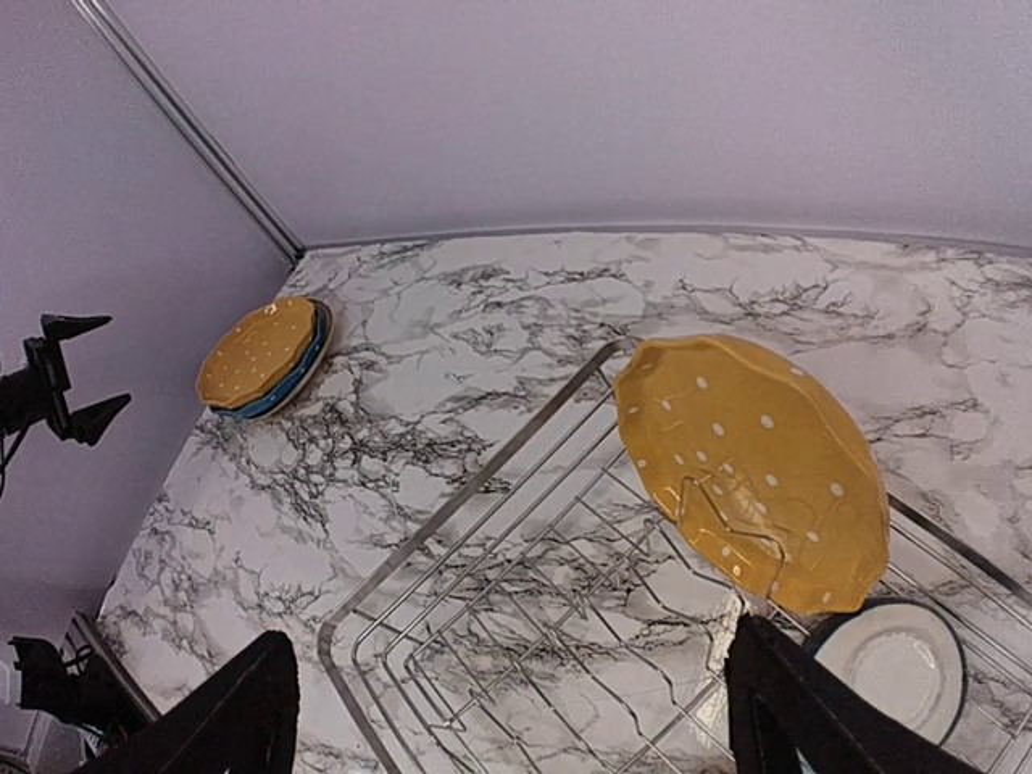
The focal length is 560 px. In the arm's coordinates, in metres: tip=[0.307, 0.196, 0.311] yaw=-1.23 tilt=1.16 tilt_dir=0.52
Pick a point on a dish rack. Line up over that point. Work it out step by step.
Dish rack: at (545, 632)
Where the gripper would land: (679, 718)
Gap right in the image ≈ -0.093 m
Gap up in the image ≈ 0.076 m
Image right, in the arm's axes = (cos(yaw), sin(yaw)) = (cos(-1.23), sin(-1.23)) = (0.334, -0.942)
Image up, in the arm's axes = (-sin(yaw), cos(yaw)) = (0.942, 0.334)
Move = gap right × image right + gap up × image up = -0.093 × (0.334, -0.942) + 0.076 × (0.942, 0.334) = (0.041, 0.113) m
Goal = tip + move = (0.307, 0.196) + (0.041, 0.113) = (0.348, 0.309) m
Distance to move = √(0.041² + 0.113²) = 0.120 m
Lined up before moving (within 0.02 m)? 0.120 ≥ 0.02, so no
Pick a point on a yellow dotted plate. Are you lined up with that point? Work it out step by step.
Yellow dotted plate: at (747, 452)
Where the gripper would land: (679, 718)
Gap right in the image ≈ 0.070 m
Gap up in the image ≈ 0.128 m
Image right, in the arm's axes = (cos(yaw), sin(yaw)) = (cos(-1.23), sin(-1.23)) = (0.334, -0.942)
Image up, in the arm's axes = (-sin(yaw), cos(yaw)) = (0.942, 0.334)
Move = gap right × image right + gap up × image up = 0.070 × (0.334, -0.942) + 0.128 × (0.942, 0.334) = (0.144, -0.023) m
Goal = tip + move = (0.307, 0.196) + (0.144, -0.023) = (0.451, 0.173) m
Distance to move = √(0.144² + (-0.023)²) = 0.146 m
Lined up (within 0.02 m)? 0.146 ≥ 0.02, so no
